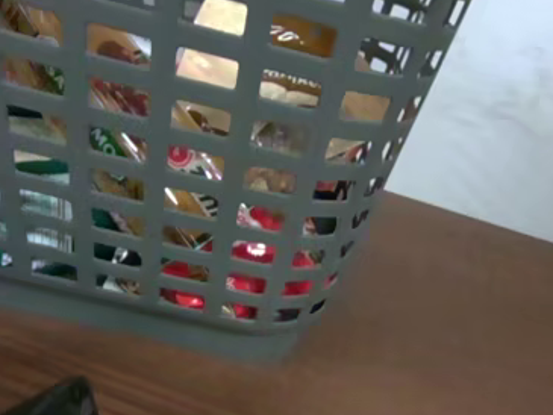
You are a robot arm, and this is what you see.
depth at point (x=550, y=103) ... 20.6 inches.
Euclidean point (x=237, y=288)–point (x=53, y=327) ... 5.0 inches.
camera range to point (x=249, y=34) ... 8.0 inches.
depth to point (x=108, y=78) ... 8.8 inches.
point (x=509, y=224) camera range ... 23.6 inches.
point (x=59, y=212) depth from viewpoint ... 10.8 inches.
